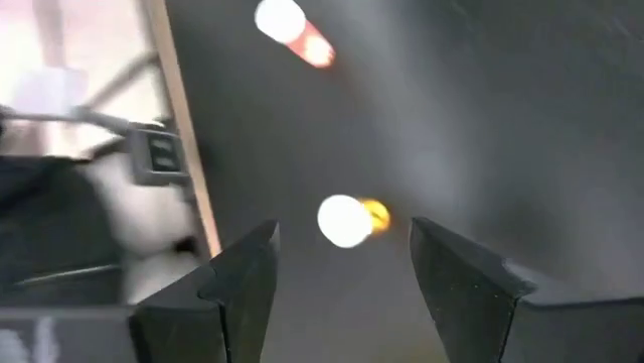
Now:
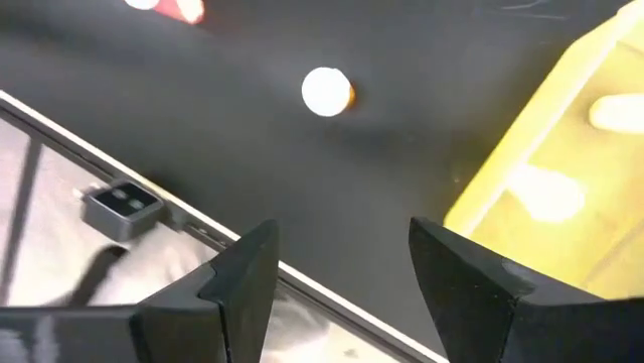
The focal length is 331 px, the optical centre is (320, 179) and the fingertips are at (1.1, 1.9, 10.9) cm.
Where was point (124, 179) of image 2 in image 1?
[178, 134]
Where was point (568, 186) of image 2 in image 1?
out of view
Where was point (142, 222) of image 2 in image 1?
[160, 178]
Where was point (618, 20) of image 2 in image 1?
out of view
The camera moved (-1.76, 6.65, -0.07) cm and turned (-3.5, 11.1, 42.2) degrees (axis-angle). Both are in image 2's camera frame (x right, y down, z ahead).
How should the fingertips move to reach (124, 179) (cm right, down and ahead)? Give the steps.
In image 1: (178, 134)
Lens distortion: small
With the camera's turn undone = (178, 134) rotated by (3.5, -11.1, -42.2) degrees = (100, 253)
Shift in y = 253 - 179 = 74 px
Pixels from centre = 253 - 179 = 74 px
Depth = (focal length * move down - pixels from centre * move ahead) / shift = (331 * 6.65 - 74 * (-0.07)) / 74 = (2201.15 - (-5.18)) / 74 = 2206.33 / 74 = 29.8 cm
Right of the camera: about -17.8 cm
Down from the camera: about 0.1 cm
Offset = (right, down, depth) - fingertips = (-17.8, 0.1, 29.8) - (1.1, 1.9, 10.9) = (-18.9, -1.8, 18.9) cm
Between the fingers? no
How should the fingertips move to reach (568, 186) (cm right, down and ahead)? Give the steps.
In image 1: out of view, so can't triangulate
Depth by eye: about 17.6 cm
Right of the camera: about 13.4 cm
Down from the camera: about 0.4 cm
Offset = (right, down, depth) - fingertips = (13.4, 0.4, 17.6) - (1.1, 1.9, 10.9) = (12.3, -1.5, 6.7) cm
Between the fingers? no
